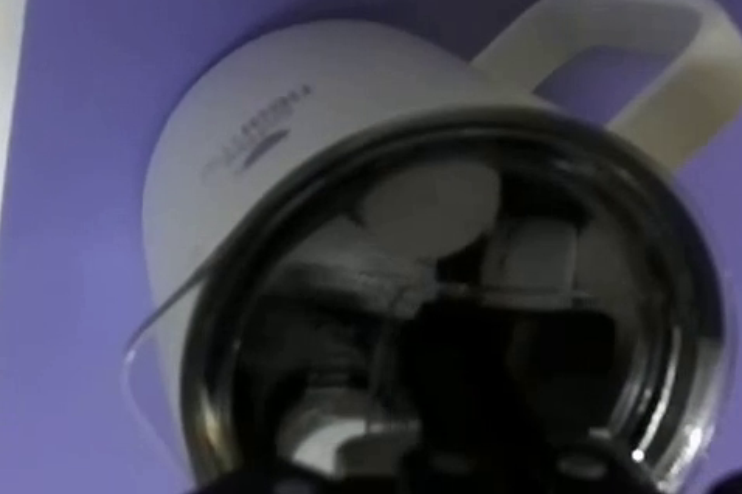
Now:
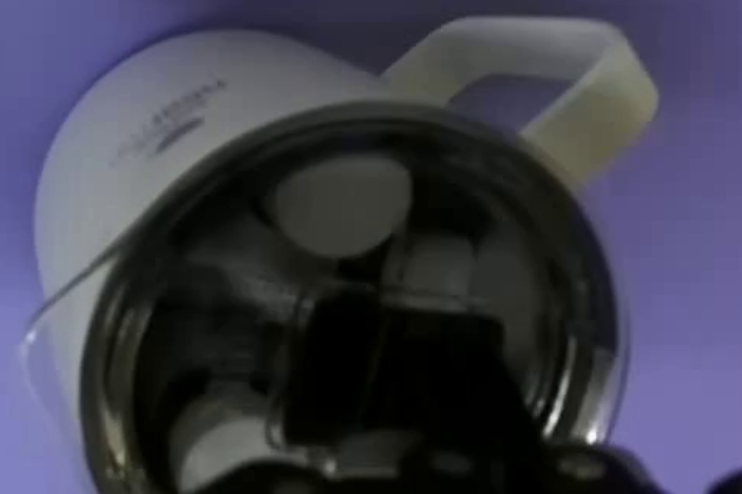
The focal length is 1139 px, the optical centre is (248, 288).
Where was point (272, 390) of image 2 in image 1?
[369, 395]
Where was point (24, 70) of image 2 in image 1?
[110, 90]
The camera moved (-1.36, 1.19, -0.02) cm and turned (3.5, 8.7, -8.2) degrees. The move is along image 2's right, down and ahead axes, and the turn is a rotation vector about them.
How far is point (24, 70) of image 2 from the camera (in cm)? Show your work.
In image 1: (110, 90)
Lens distortion: small
Corrected for the turn = (110, 90) rotated by (-3.5, -8.7, 8.2) degrees = (-42, 126)
Disparity in x = -42 - 24 = -66 px
Pixels from centre = -42 - 248 = -290 px
Depth = (focal length * move right - pixels from centre * move ahead) / disparity = (1139 * (-1.36) - (-290) * (-0.02)) / (-66) = (-1549.04 - 5.8) / (-66) = -1554.84 / (-66) = 23.6 cm
